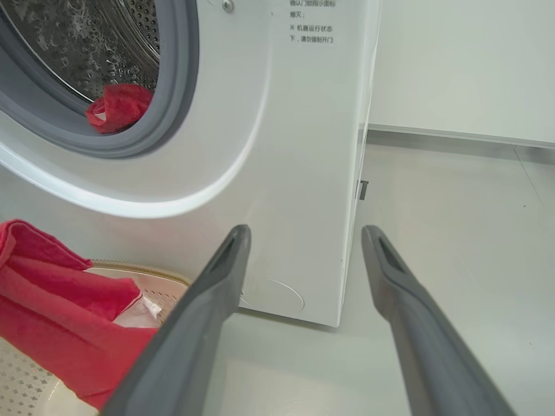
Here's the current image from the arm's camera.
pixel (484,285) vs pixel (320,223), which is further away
pixel (484,285)
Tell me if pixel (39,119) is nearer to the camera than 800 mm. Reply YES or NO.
YES
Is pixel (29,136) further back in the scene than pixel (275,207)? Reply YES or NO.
YES
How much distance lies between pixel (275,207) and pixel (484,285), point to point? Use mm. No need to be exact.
436
